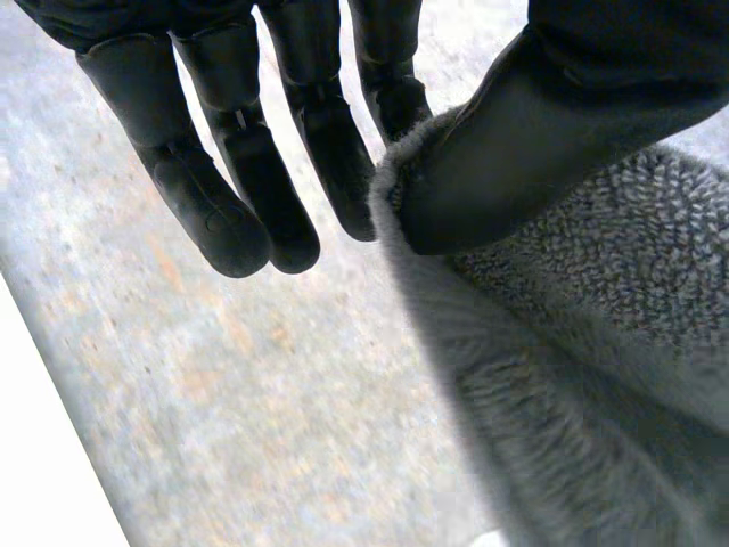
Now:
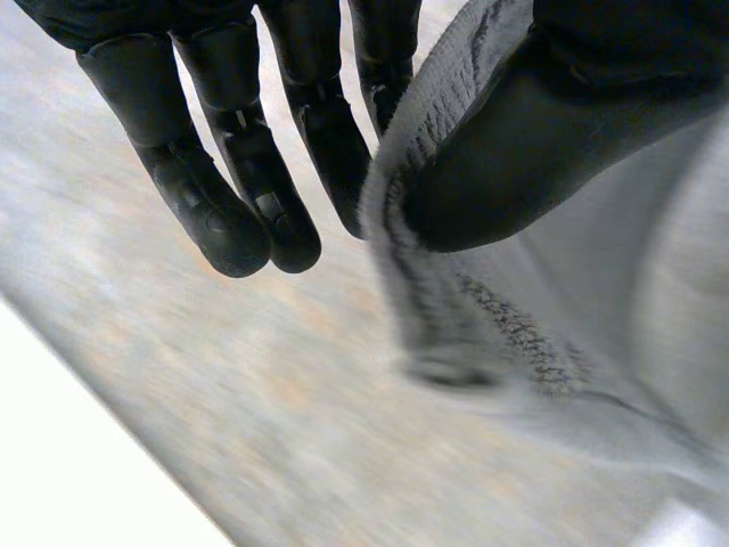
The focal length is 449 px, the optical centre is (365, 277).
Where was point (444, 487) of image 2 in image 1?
[293, 498]
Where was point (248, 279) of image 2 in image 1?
[197, 292]
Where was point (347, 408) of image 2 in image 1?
[239, 415]
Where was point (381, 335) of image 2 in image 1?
[284, 365]
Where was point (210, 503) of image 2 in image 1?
[100, 461]
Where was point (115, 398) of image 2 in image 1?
[52, 352]
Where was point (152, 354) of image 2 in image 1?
[97, 326]
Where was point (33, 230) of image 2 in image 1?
[35, 197]
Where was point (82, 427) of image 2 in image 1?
[14, 368]
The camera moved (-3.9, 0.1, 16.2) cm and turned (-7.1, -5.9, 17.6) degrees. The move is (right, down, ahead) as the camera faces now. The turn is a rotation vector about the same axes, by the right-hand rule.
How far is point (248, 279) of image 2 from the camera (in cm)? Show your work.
In image 1: (197, 292)
Lens distortion: small
Corrected for the turn = (197, 292) rotated by (7.1, 5.9, -17.6) degrees = (251, 279)
Disparity in x = 251 - 248 = 3 px, too small to triangulate
Estimated depth ≈ 57.0 cm
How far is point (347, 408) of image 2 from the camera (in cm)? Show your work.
In image 1: (239, 415)
Lens distortion: small
Corrected for the turn = (239, 415) rotated by (7.1, 5.9, -17.6) degrees = (327, 378)
Disparity in y = 378 - 408 = -30 px
Pixels from centre = 378 - 277 = 101 px
Depth = (focal length * move down - pixels from centre * move ahead) / disparity = (449 * 0.1 - 101 * 16.2) / (-30) = (44.9 - 1636.2) / (-30) = -1591.3 / (-30) = 53.0 cm
